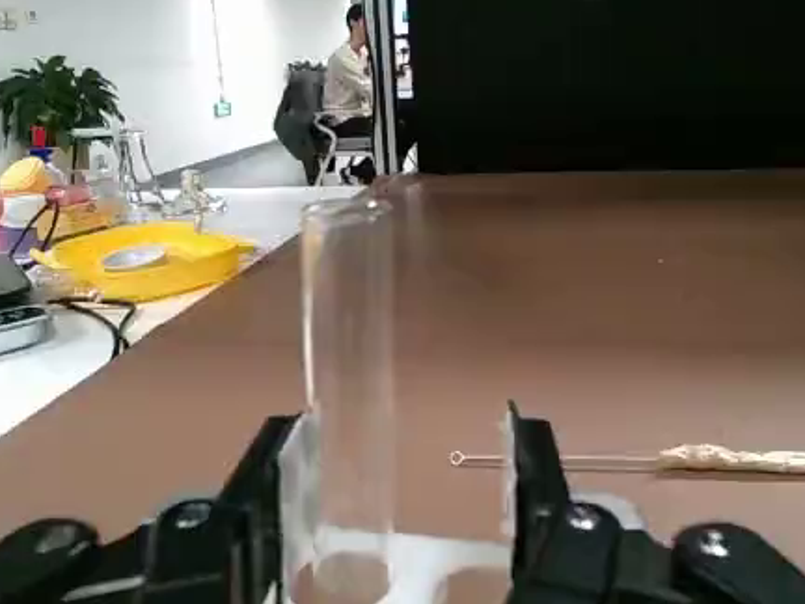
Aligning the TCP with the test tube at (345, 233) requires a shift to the left.
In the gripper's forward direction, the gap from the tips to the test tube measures 1 cm.
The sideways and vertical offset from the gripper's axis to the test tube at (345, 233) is 2 cm left and 5 cm up.
